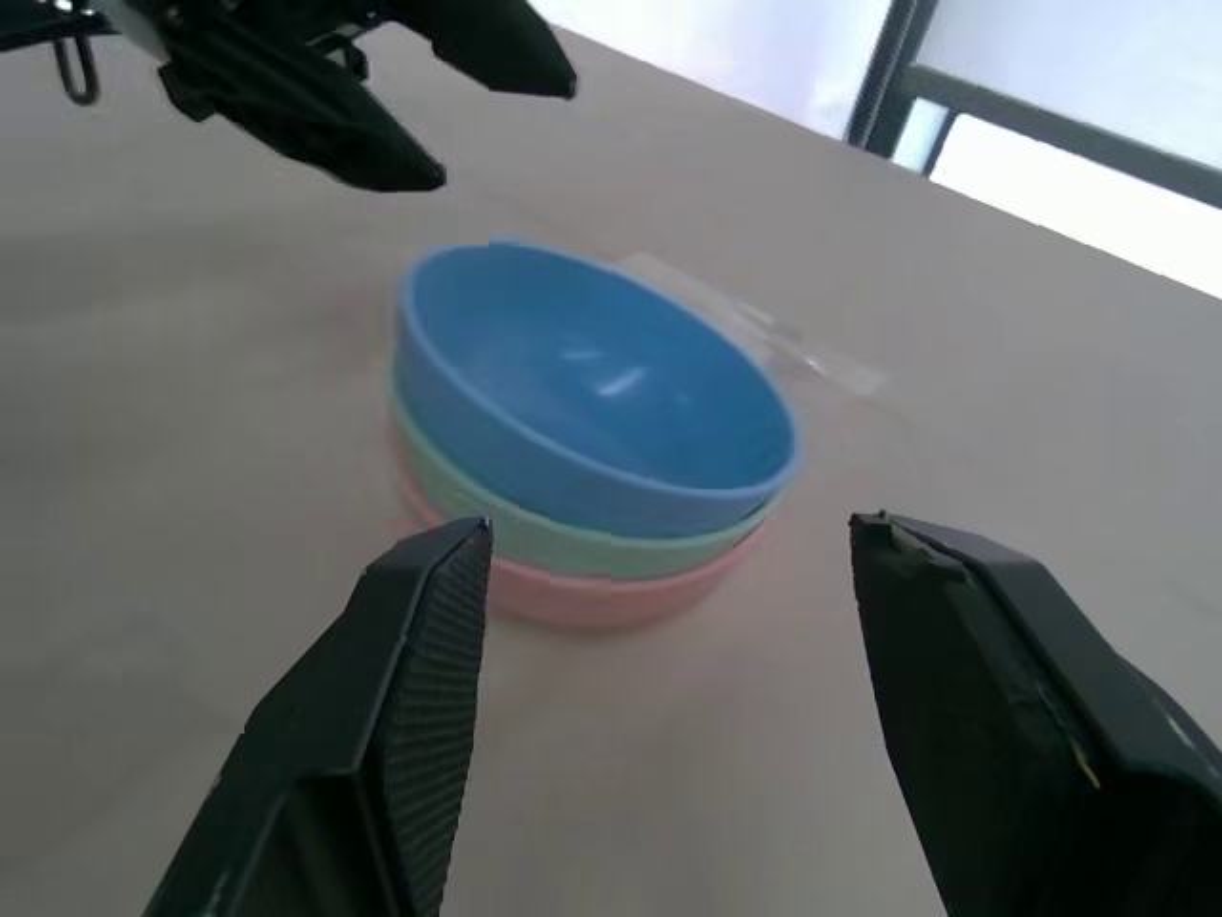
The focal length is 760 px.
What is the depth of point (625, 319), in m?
0.304
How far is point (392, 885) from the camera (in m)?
0.063
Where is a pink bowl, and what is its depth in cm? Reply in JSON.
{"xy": [531, 593], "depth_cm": 23.6}
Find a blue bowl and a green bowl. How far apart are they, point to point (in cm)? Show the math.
Blue bowl: pixel (583, 396), depth ~ 30.6 cm
Green bowl: pixel (548, 545), depth ~ 21.8 cm
Offset in the image plane ~ 5.1 cm
Depth offset = 30.6 - 21.8 = 8.8 cm
Total distance = sqrt(offset in the image plane**2 + depth offset**2) = sqrt(5.1**2 + 8.8**2) = 10.2 cm
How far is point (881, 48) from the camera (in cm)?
89.3
